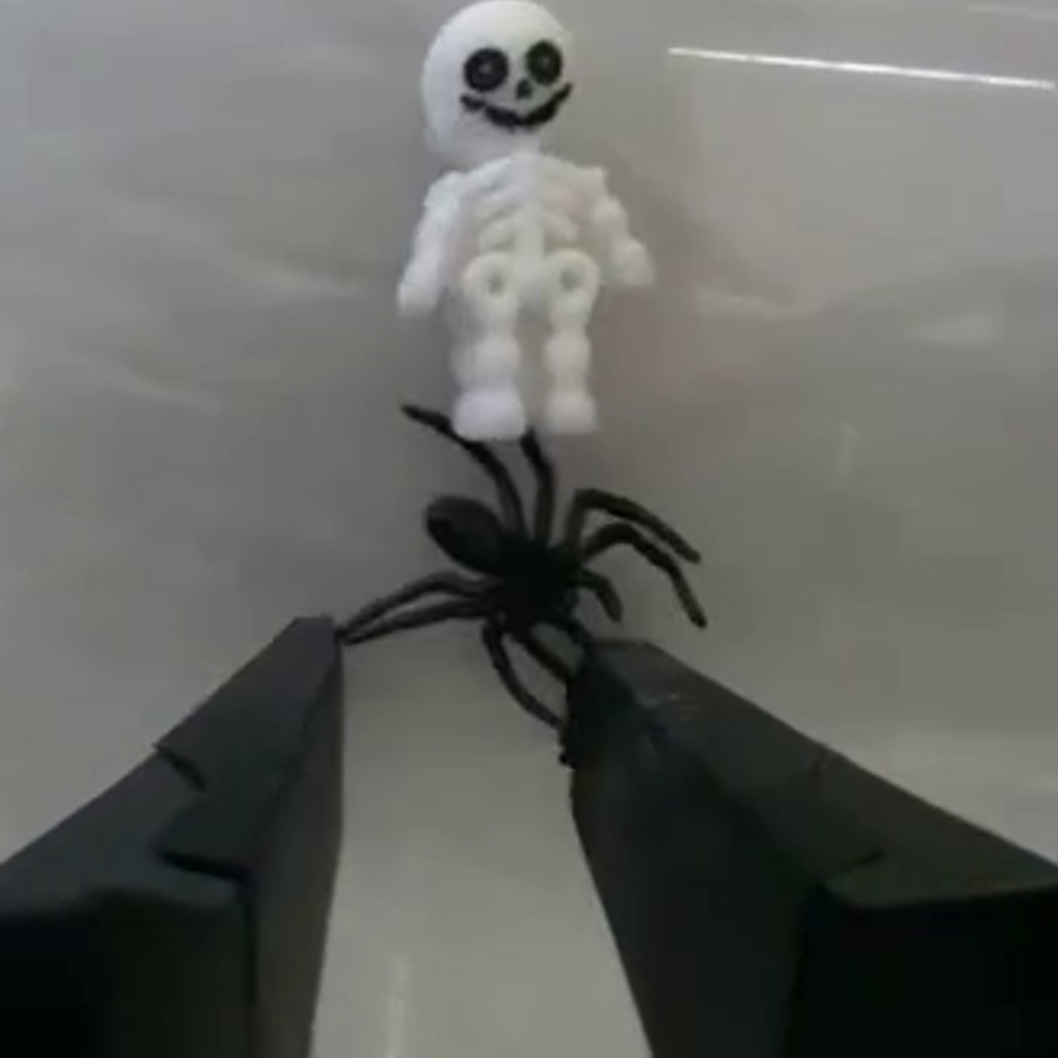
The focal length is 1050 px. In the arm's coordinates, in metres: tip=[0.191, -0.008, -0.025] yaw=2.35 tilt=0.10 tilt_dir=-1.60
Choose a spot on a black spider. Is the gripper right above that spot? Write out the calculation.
Black spider: at (532, 570)
Going straight down, the gripper lands at: (482, 678)
Error right in the picture ≈ 0.004 m
Error up in the picture ≈ 0.017 m
Picture right, in the arm's axes = (cos(yaw), sin(yaw)) = (cos(2.35), sin(2.35)) = (-0.703, 0.711)
Picture up, in the arm's axes = (-sin(yaw), cos(yaw)) = (-0.711, -0.703)
Move = error right · picture right + error up · picture up = 0.004 · (-0.703, 0.711) + 0.017 · (-0.711, -0.703) = (-0.015, -0.009) m
New position = tip + move = (0.191, -0.008) + (-0.015, -0.009) = (0.176, -0.017) m
Length of the move = √((-0.015)² + (-0.009)²) = 0.017 m
Lined up (within 0.02 m)? 0.017 < 0.02, so yes
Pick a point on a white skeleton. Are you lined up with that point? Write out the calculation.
White skeleton: at (519, 220)
Going straight down, the gripper lands at: (482, 678)
Error right in the picture ≈ 0.001 m
Error up in the picture ≈ 0.047 m
Picture right, in the arm's axes = (cos(yaw), sin(yaw)) = (cos(2.35), sin(2.35)) = (-0.703, 0.711)
Picture up, in the arm's axes = (-sin(yaw), cos(yaw)) = (-0.711, -0.703)
Move = error right · picture right + error up · picture up = 0.001 · (-0.703, 0.711) + 0.047 · (-0.711, -0.703) = (-0.034, -0.032) m
New position = tip + move = (0.191, -0.008) + (-0.034, -0.032) = (0.157, -0.040) m
Length of the move = √((-0.034)² + (-0.032)²) = 0.047 m
Lined up (within 0.02 m)? 0.047 ≥ 0.02, so no
